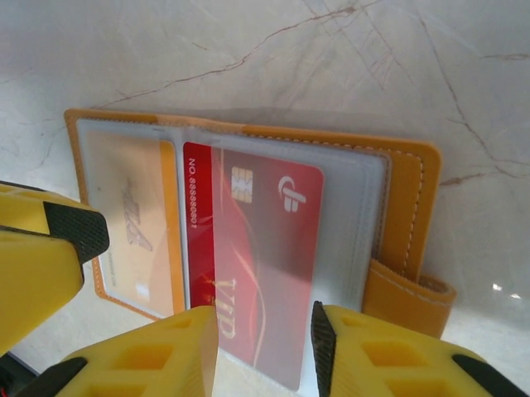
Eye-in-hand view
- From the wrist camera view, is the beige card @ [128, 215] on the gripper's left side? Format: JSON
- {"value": true}
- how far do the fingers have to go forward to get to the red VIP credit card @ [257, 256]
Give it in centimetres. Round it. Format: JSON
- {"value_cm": 2}
